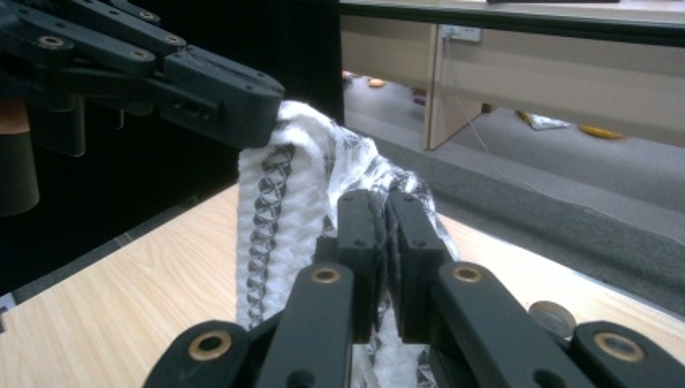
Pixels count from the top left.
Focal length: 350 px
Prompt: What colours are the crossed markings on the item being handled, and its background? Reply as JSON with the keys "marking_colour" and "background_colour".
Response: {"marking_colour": "black", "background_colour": "white"}

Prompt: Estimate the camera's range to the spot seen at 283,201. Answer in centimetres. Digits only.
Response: 12.5

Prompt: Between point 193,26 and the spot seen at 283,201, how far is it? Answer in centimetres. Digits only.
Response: 123.8

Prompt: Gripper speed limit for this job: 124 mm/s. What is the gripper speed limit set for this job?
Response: 124 mm/s

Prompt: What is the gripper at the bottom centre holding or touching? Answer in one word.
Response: Cloth

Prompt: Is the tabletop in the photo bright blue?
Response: No, it's light wood.

